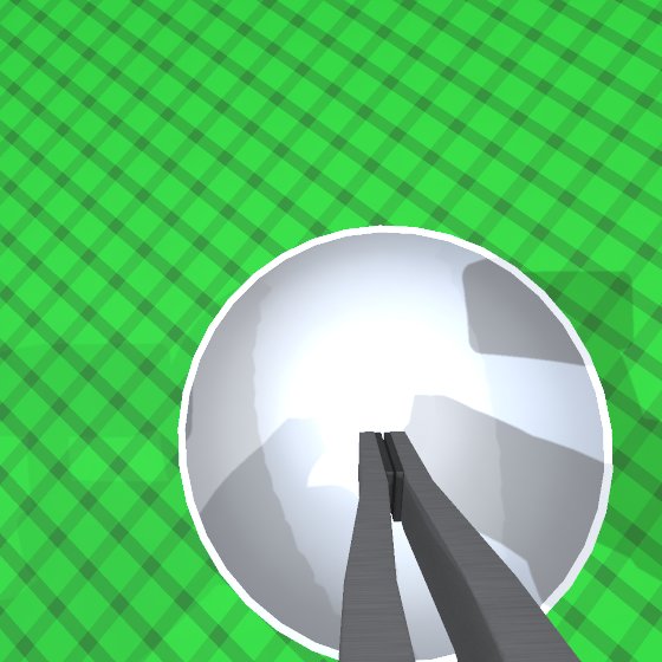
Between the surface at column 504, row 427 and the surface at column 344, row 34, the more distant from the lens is the surface at column 344, row 34.
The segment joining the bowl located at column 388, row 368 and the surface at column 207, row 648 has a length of eighteen centimetres.
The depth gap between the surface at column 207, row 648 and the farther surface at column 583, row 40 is three centimetres.
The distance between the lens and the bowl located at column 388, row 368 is seventeen centimetres.
